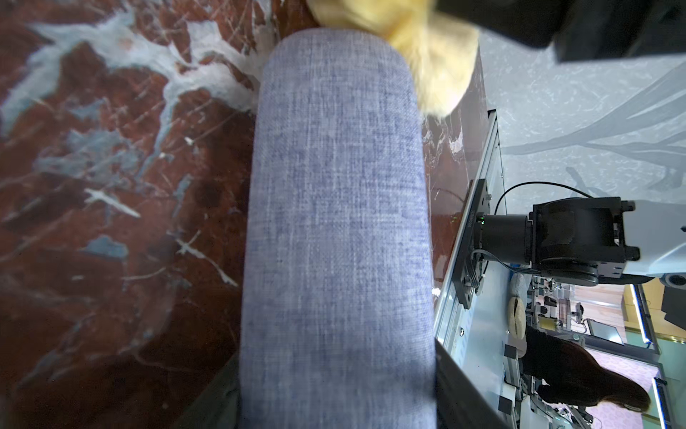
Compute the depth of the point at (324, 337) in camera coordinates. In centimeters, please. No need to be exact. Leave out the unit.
7
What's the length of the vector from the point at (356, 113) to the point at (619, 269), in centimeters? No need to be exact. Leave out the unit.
34
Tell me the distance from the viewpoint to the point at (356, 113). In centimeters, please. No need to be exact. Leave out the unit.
8
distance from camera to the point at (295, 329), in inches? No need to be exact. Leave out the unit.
3
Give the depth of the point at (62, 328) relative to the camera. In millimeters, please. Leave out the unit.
60
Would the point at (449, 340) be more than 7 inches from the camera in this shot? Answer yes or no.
yes
